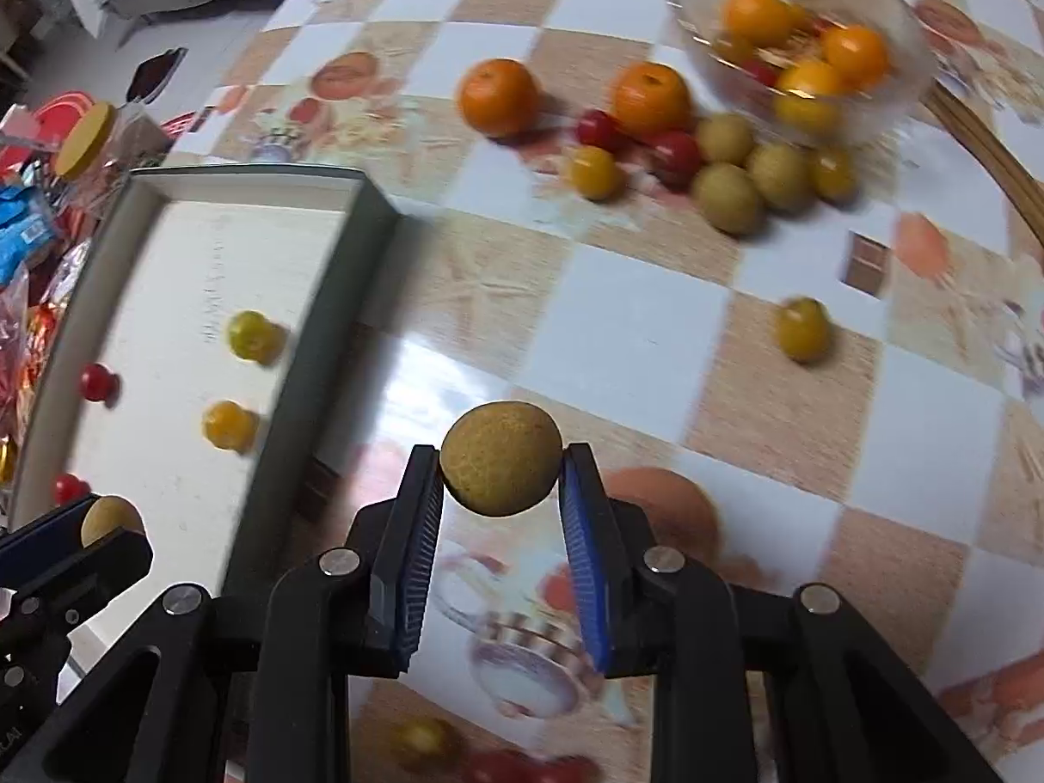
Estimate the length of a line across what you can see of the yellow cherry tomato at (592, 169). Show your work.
Real size ≈ 2.5 cm
Opposite edges: (577, 147), (611, 197)
Apparent size = √((611 - 577)² + (197 - 147)²) = 60 px
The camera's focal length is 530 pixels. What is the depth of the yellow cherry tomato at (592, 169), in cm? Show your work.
Depth = focal length × real size / apparent size = 530 × 2.5 / 60 = 22.1 cm
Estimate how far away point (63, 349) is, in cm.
25.6
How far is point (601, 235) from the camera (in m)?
0.212
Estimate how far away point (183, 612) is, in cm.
6.0
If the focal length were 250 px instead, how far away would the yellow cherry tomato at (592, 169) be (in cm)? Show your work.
Depth = focal length × real size / apparent size = 250 × 2.5 / 60 = 10.4 cm
